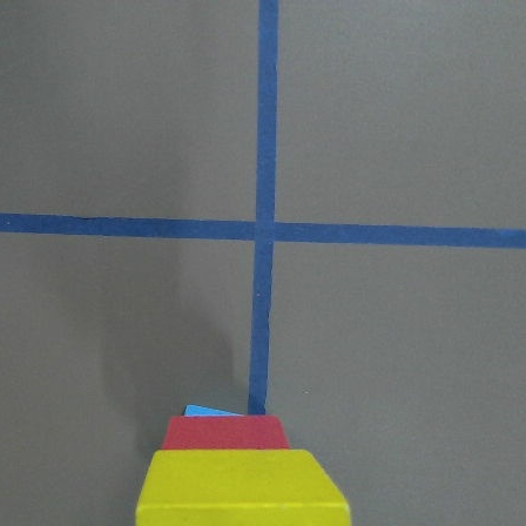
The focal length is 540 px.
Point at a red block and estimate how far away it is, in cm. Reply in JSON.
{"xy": [255, 431], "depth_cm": 22.6}
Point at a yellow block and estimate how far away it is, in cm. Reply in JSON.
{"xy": [214, 505], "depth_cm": 14.6}
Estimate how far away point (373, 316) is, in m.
0.290
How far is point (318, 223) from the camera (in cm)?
28.7
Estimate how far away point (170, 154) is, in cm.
28.6
